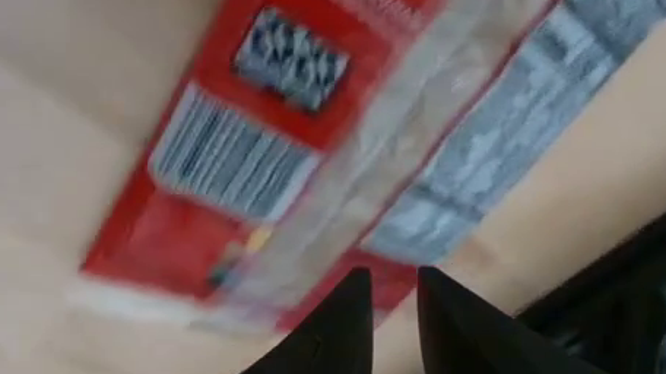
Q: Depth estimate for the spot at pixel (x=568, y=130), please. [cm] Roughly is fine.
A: ~14 centimeters
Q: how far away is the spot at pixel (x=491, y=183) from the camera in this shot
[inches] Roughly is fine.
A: ~6 inches
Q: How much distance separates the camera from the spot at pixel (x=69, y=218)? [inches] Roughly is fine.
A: ~5 inches
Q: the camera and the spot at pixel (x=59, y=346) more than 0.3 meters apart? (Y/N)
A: N
